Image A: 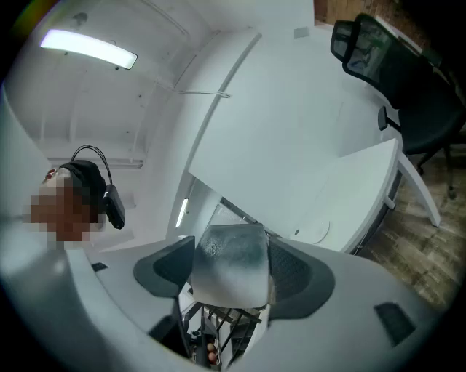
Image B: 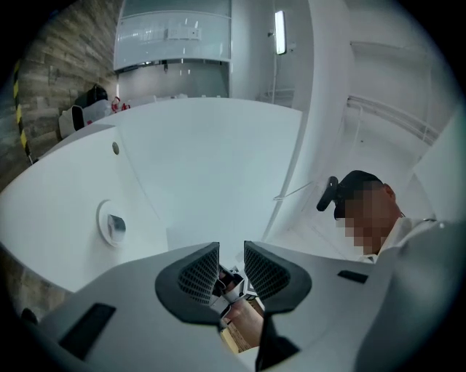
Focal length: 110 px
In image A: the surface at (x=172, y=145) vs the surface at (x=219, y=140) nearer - The surface at (x=219, y=140)
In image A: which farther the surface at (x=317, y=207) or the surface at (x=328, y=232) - The surface at (x=317, y=207)
